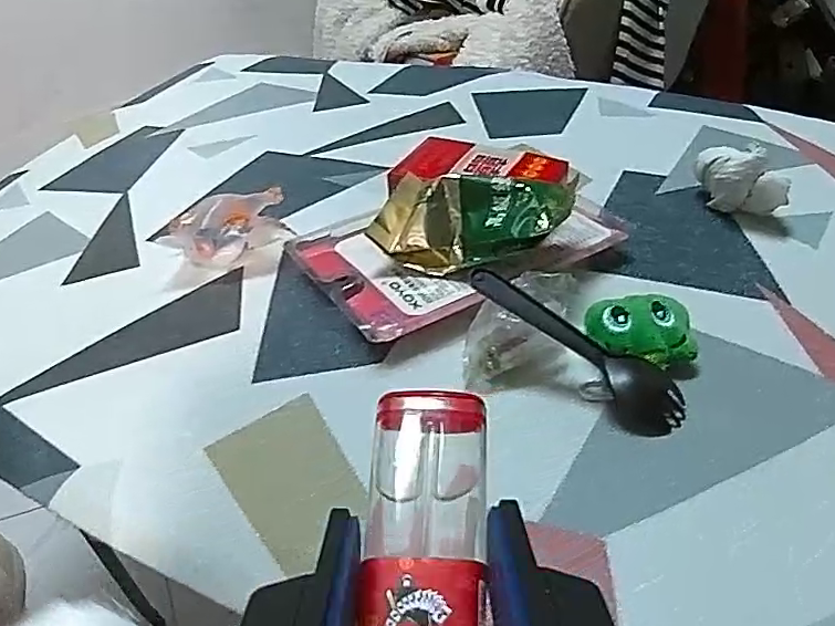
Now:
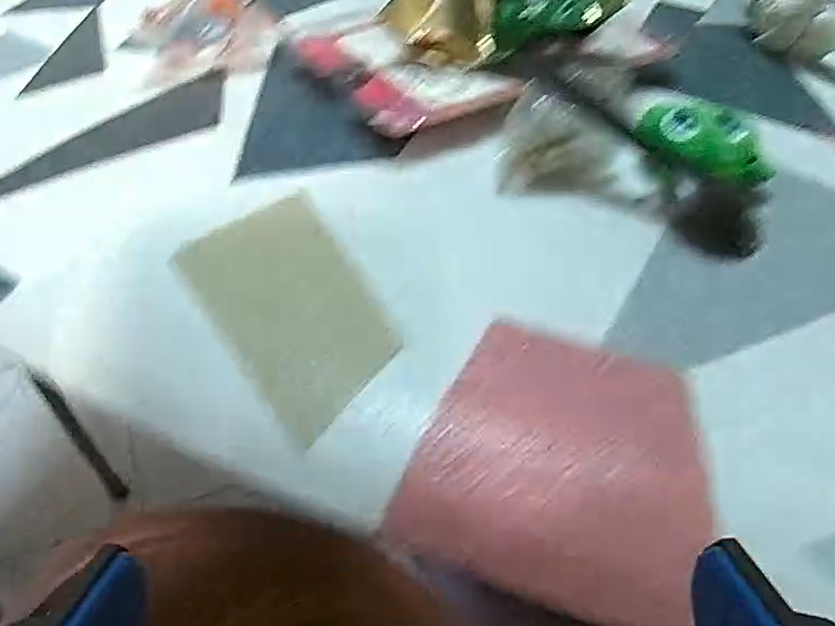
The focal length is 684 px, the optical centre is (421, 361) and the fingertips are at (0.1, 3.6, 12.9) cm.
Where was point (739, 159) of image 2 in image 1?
[667, 344]
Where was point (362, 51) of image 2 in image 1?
[355, 260]
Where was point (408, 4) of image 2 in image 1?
[392, 217]
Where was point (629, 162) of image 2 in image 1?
[573, 355]
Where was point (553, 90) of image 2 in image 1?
[509, 297]
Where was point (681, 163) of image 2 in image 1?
[617, 354]
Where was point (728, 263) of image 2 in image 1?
[655, 438]
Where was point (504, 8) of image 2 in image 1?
[472, 218]
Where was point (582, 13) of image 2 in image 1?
[536, 221]
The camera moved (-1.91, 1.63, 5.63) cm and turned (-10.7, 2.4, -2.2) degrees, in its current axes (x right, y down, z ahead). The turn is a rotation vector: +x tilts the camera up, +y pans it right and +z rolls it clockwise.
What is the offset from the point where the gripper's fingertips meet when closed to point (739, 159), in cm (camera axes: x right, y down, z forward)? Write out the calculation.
Same point in image 1: (667, 344)
Lens distortion: too large to triangulate
Depth by eye ≈ 21.4 cm
Right of the camera ≈ 11.2 cm
Down from the camera ≈ -7.1 cm
Offset = (right, down, depth) − fingertips = (11.2, -7.1, 21.4) − (0.1, 3.6, 12.9) = (11.1, -10.7, 8.5) cm
If I closed now, would that point be between the fingertips? no
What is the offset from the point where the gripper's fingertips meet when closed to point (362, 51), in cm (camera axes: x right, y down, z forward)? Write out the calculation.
Same point in image 1: (355, 260)
Lens distortion: too large to triangulate
Depth by eye ≈ 27.5 cm
Right of the camera ≈ -2.6 cm
Down from the camera ≈ -13.5 cm
Offset = (right, down, depth) − fingertips = (-2.6, -13.5, 27.5) − (0.1, 3.6, 12.9) = (-2.7, -17.1, 14.6) cm
If I closed now, would that point be between the fingertips? no
